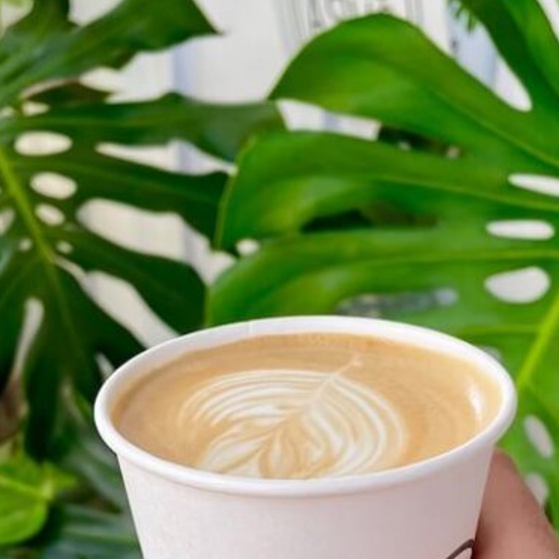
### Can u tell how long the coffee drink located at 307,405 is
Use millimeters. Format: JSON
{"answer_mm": 84}

